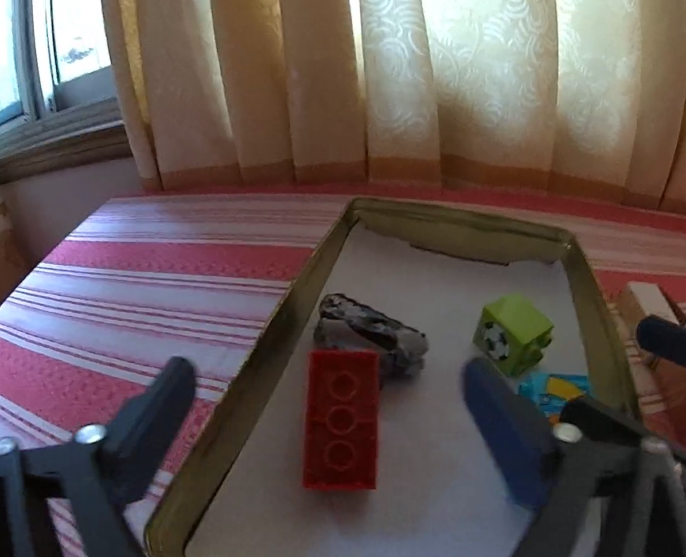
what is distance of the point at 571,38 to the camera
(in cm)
Estimated at 29.2 centimetres.
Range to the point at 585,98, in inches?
Roughly 13.1 inches from the viewpoint.
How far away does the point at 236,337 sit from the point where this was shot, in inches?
Its depth is about 9.2 inches.
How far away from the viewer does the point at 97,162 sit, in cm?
I'd say 45.4 centimetres.
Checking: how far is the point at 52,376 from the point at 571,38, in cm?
Roughly 63.9 centimetres.
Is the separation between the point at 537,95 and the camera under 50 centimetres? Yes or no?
Yes.
